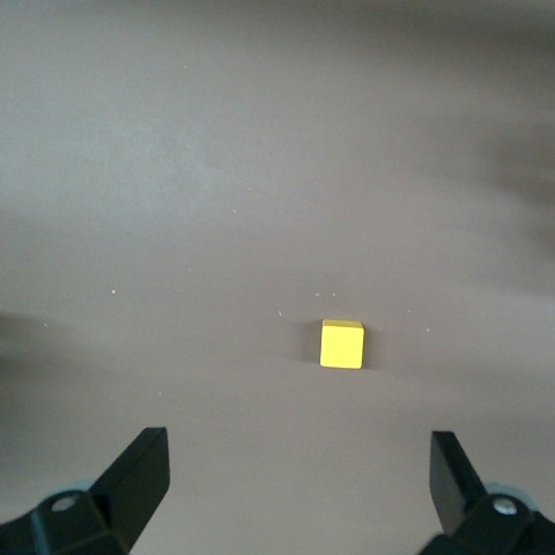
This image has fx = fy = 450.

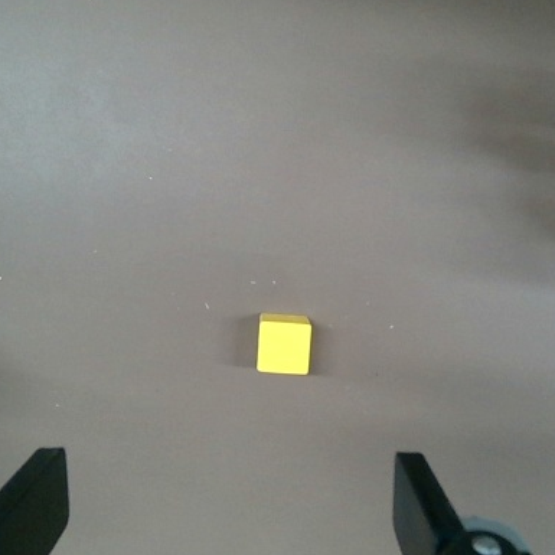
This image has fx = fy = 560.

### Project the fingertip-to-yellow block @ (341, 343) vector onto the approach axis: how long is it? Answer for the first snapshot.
367 mm

